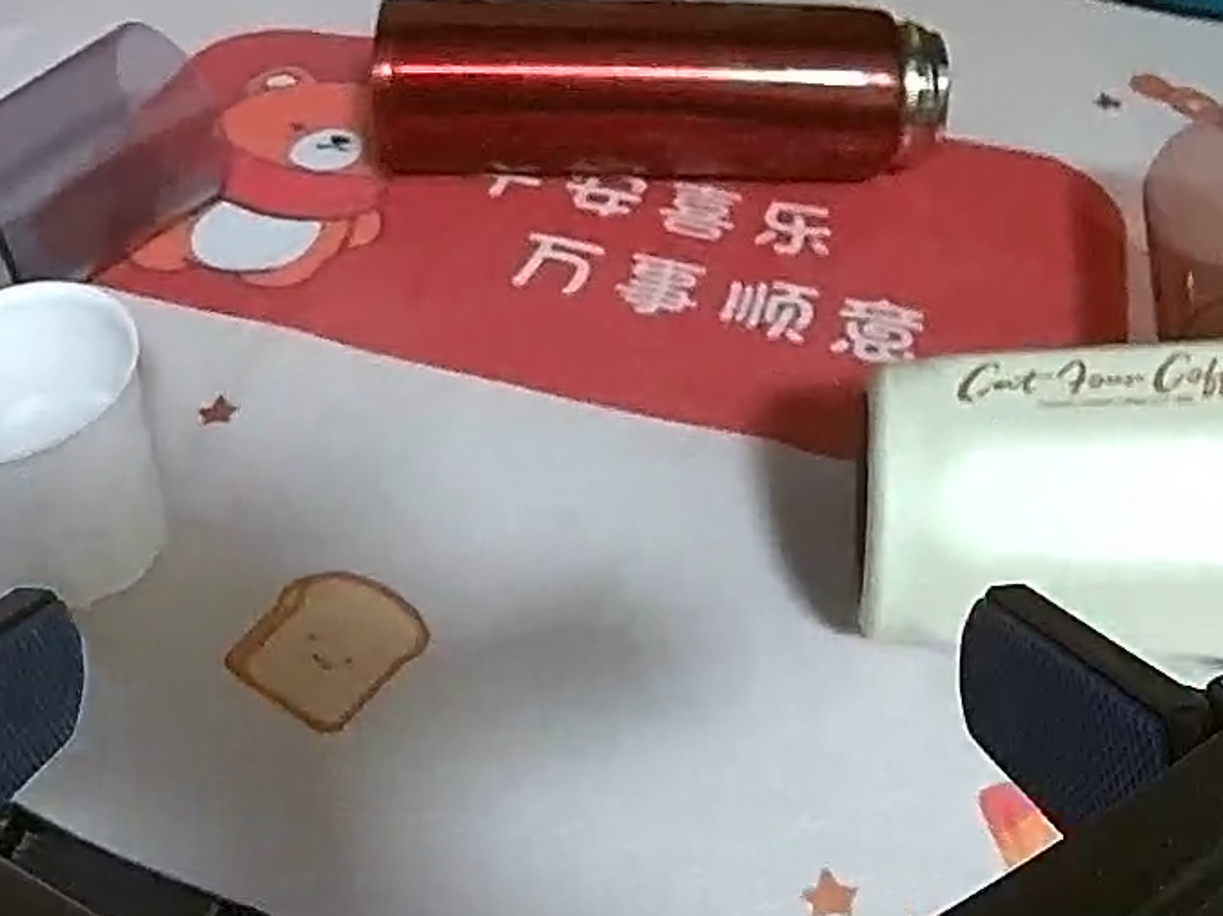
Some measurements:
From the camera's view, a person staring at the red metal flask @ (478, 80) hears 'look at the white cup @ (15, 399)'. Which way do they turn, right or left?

left

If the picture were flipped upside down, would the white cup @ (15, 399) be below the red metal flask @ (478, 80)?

no

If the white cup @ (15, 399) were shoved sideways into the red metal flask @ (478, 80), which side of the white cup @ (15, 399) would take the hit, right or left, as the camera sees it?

right

